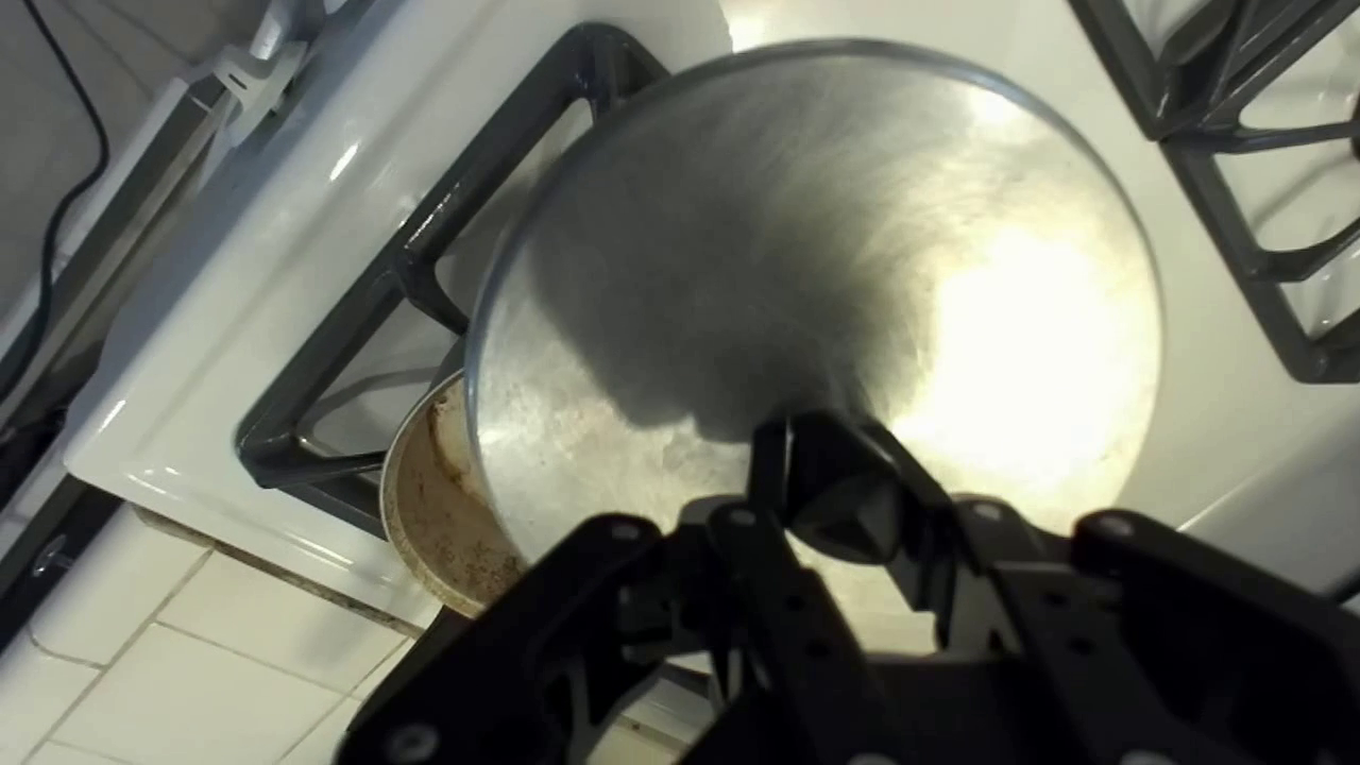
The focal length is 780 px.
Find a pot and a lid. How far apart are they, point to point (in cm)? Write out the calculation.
Pot: pixel (452, 509), depth ≈ 35.0 cm
Lid: pixel (681, 243), depth ≈ 15.4 cm
Difference in the image plane ≈ 13.3 cm
Depth difference = 35.0 - 15.4 = 19.6 cm
Straight-line distance = sqrt(difference in the image plane^2 + depth difference^2) = sqrt(13.3^2 + 19.6^2) = 23.7 cm
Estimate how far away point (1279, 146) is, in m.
0.366
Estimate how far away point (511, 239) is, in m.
0.155
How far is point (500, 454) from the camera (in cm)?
17.0
